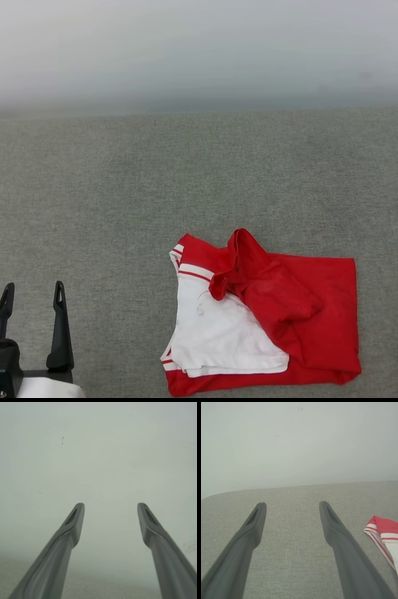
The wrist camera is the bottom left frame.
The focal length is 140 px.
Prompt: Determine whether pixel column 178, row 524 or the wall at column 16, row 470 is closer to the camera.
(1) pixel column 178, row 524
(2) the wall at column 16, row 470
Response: 1

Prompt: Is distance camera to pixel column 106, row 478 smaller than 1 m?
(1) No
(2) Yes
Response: 2

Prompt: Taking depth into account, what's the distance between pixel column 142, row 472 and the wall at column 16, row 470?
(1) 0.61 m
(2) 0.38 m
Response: 1

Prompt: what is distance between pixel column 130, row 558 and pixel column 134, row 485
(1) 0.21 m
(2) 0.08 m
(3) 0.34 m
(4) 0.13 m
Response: 3

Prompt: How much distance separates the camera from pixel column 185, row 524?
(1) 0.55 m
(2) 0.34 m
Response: 1

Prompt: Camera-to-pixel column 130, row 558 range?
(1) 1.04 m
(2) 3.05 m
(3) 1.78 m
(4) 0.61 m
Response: 4

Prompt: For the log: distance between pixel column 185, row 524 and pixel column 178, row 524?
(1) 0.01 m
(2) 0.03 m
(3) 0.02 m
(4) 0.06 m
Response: 2

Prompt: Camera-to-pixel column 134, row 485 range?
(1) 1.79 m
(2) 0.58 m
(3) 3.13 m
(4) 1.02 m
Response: 2

